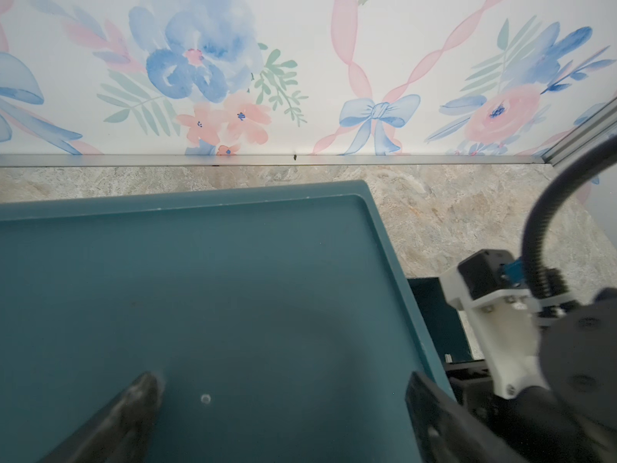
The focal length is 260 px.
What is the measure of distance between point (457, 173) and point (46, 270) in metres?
0.613

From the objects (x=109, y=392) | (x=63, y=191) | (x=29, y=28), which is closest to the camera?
(x=109, y=392)

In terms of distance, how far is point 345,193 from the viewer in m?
0.153

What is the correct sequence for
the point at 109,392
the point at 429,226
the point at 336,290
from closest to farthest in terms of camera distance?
the point at 109,392 < the point at 336,290 < the point at 429,226

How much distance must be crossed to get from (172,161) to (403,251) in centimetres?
38.9

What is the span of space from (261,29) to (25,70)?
285mm

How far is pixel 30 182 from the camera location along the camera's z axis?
0.321 m

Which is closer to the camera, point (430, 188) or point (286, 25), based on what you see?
point (286, 25)

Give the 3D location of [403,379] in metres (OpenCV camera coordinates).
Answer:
(0.040, 0.060, 0.115)

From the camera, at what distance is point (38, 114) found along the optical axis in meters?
0.318

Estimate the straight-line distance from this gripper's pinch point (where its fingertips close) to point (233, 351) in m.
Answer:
0.024

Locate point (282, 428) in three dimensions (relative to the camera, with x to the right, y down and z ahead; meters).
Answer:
(-0.010, 0.069, 0.095)

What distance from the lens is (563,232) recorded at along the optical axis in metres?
0.536

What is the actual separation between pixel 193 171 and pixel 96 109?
143 millimetres

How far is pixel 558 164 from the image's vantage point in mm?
659

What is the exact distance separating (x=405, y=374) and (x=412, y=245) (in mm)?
340

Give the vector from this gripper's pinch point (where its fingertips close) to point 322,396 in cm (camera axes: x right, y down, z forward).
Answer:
(1.5, 1.0, 1.0)

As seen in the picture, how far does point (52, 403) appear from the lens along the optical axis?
80 millimetres

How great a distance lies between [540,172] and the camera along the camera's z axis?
2.011ft

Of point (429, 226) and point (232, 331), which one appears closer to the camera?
point (232, 331)

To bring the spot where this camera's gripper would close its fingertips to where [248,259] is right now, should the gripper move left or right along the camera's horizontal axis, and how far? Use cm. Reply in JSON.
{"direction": "left", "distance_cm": 2.0}

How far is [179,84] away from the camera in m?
0.338

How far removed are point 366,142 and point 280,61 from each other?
0.226m

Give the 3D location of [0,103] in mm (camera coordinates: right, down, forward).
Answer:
(-393, -154, 296)

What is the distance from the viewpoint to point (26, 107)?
1.009 ft

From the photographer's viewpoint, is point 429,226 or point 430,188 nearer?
point 429,226

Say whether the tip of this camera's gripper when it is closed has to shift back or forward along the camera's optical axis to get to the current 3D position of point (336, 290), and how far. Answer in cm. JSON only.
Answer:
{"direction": "forward", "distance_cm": 3.2}
